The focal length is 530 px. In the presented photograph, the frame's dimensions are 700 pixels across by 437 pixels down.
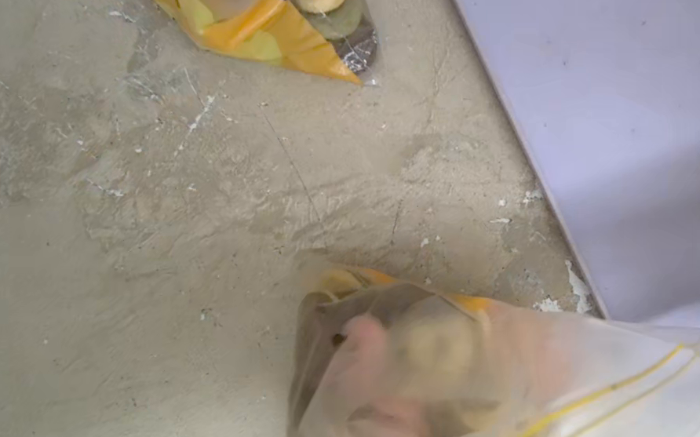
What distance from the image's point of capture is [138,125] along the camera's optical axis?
320mm

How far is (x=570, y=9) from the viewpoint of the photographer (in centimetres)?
29.2

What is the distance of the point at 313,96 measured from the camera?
1.010 ft

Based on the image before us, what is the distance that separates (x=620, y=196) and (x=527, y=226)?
5.3 centimetres

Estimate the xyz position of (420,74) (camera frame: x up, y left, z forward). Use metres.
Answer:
(0.073, -0.040, 0.301)

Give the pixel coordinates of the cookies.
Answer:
[402,345]

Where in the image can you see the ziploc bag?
(607, 408)

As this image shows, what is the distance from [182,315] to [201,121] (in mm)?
94

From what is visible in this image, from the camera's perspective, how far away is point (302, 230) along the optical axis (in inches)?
11.45

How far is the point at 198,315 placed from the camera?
0.290 meters

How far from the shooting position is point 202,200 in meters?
0.304

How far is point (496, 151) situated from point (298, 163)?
0.341 ft

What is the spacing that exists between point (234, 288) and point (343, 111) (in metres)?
0.103

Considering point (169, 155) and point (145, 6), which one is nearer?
point (169, 155)

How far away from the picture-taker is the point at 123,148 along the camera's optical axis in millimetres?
318

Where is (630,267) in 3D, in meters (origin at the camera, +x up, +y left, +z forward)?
(-0.022, -0.145, 0.250)

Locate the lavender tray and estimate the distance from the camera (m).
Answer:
(654, 67), 0.275 m

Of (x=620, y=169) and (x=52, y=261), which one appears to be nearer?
(x=620, y=169)

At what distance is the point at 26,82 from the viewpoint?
0.336m
